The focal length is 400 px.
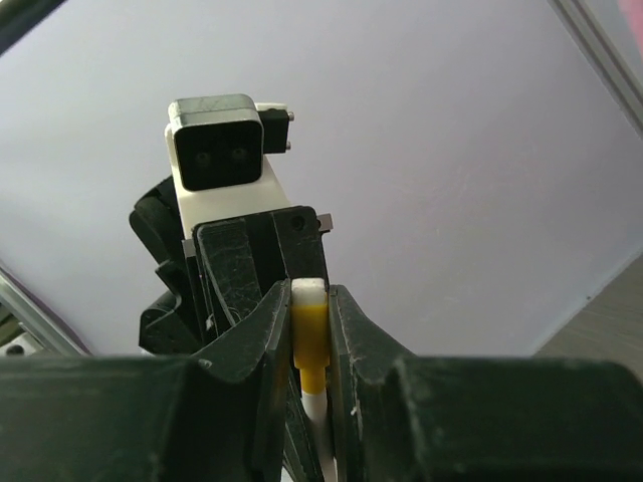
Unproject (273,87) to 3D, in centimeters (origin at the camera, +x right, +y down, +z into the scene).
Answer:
(-6.9, -25.5, 63.7)

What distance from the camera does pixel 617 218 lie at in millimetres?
759

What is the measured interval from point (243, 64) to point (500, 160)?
1.588 ft

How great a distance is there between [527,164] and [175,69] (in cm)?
63.9

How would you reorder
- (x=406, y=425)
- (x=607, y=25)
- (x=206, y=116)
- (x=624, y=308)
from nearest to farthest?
(x=406, y=425)
(x=206, y=116)
(x=624, y=308)
(x=607, y=25)

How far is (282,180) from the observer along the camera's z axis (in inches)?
25.86

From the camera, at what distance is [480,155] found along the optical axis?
28.13 inches

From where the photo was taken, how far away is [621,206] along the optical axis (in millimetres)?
776

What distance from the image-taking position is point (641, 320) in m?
0.53

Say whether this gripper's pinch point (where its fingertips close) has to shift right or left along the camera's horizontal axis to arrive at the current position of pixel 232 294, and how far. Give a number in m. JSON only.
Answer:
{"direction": "left", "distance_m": 0.032}

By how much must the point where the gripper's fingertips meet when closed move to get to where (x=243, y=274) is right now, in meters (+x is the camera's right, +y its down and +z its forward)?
(-0.028, -0.006, 0.014)

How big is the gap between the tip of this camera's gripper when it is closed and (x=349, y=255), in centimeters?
54.4

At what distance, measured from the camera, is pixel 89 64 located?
58.6 centimetres

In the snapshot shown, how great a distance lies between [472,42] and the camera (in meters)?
0.69

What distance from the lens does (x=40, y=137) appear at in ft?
1.92

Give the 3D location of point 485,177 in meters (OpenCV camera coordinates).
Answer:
(0.311, -0.125, 0.721)

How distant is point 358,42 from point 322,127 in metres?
0.15

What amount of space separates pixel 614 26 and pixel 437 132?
35.0cm

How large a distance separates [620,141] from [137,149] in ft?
2.91

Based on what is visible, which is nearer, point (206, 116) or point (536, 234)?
point (206, 116)

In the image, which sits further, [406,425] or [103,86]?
[103,86]

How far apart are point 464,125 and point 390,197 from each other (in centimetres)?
18.9

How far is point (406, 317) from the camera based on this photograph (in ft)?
2.37

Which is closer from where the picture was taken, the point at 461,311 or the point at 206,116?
the point at 206,116

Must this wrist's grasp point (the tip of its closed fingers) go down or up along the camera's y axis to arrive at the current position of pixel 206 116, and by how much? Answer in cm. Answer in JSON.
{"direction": "up", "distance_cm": 7.8}

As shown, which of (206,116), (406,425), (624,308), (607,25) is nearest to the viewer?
(406,425)

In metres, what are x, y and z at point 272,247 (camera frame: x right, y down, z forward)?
(-0.019, 0.001, 0.177)
